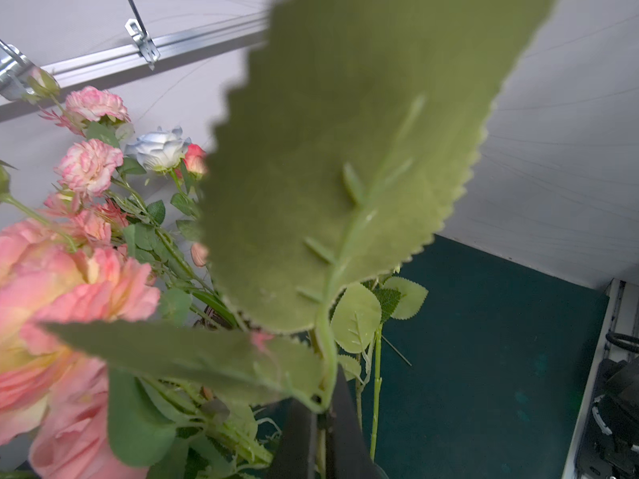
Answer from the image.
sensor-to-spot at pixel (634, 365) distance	36.0 cm
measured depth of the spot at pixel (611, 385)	37.6 cm
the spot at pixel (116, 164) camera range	34.1 cm
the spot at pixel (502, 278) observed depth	64.8 cm
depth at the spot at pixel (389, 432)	47.7 cm
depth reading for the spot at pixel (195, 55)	54.2 cm
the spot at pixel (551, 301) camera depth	58.5 cm
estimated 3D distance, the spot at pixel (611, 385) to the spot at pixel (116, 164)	71.4 cm
